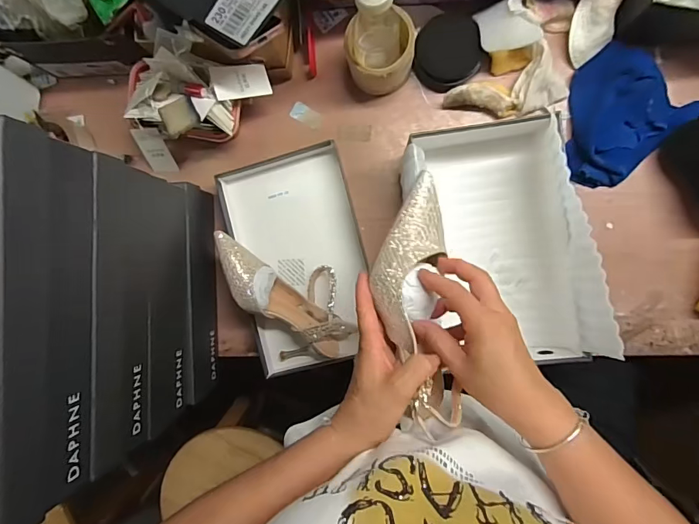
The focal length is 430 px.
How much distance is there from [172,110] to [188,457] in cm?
59.7

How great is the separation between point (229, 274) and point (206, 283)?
0.079 m

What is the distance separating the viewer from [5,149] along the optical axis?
287mm

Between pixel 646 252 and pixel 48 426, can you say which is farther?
pixel 646 252

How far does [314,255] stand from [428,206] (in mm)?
271

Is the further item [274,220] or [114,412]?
[274,220]

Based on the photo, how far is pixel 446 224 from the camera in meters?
0.612

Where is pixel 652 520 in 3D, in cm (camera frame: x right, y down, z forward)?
(22.3, 19.0, 33.1)

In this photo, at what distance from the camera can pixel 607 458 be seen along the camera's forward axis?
0.346 metres

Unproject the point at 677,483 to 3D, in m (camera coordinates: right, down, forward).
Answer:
(0.649, 0.440, 0.895)

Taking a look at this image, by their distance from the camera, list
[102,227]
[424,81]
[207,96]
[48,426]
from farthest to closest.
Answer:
[424,81]
[207,96]
[102,227]
[48,426]

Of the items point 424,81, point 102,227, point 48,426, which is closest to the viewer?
point 48,426

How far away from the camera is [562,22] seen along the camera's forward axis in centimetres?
58.6

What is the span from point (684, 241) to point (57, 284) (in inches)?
28.38

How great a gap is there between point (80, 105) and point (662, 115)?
850 mm

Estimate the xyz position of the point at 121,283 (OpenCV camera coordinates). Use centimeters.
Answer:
(-22.4, 2.1, 41.4)

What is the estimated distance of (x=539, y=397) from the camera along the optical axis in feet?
1.154

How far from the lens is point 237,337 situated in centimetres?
68.3

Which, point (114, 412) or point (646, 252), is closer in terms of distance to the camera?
point (114, 412)

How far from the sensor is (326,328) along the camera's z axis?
582 mm

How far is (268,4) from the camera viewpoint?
0.445m

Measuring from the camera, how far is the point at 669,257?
598 millimetres

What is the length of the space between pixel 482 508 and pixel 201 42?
0.577m
